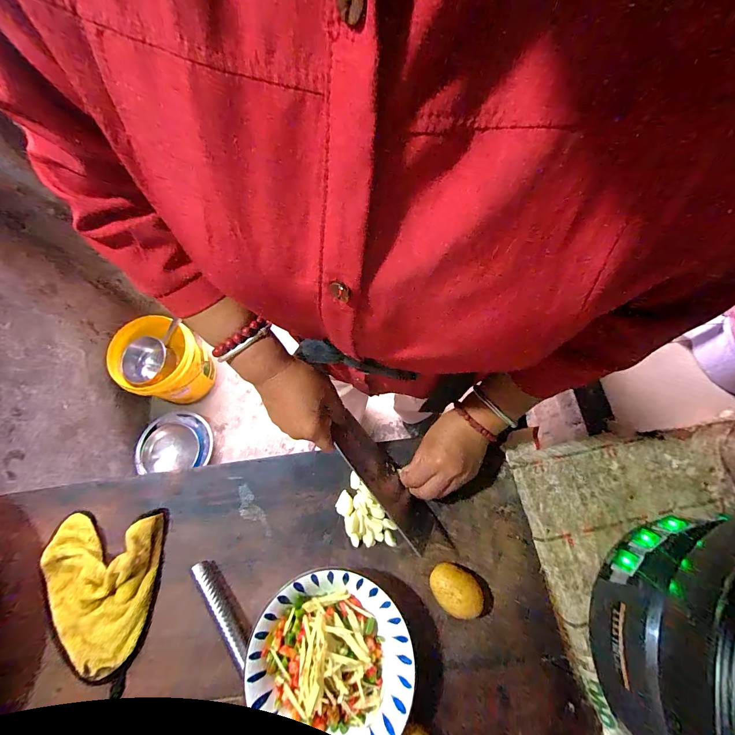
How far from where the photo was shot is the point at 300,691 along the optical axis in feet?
1.159

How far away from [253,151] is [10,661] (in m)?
0.641

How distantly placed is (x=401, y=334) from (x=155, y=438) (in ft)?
4.115

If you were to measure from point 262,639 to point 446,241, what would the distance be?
1.464 ft

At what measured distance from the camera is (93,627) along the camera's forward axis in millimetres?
399

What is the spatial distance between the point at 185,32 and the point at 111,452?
4.120 feet

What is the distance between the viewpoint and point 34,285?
0.905 m

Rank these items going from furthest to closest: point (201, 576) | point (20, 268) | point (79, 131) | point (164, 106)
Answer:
point (20, 268) > point (201, 576) > point (79, 131) > point (164, 106)

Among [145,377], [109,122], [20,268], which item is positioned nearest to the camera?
[109,122]

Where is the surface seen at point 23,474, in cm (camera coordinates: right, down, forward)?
(-81.7, 25.4, 80.2)

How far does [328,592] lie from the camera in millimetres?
410

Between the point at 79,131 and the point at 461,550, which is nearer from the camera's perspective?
the point at 79,131

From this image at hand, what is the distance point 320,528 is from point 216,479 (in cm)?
16.2

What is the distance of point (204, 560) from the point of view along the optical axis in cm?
43.8

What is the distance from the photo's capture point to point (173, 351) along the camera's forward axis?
1171mm

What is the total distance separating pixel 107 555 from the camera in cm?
43.9

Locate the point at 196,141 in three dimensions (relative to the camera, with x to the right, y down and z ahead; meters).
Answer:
(-0.074, -0.098, 0.147)

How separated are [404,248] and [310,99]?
0.223 ft

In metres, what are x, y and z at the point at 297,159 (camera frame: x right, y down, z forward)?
(-0.030, -0.089, 0.145)

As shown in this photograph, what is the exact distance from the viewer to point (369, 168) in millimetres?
133

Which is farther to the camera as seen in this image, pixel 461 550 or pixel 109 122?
pixel 461 550

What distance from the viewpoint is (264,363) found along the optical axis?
1.134ft

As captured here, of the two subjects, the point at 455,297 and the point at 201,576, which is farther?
the point at 201,576
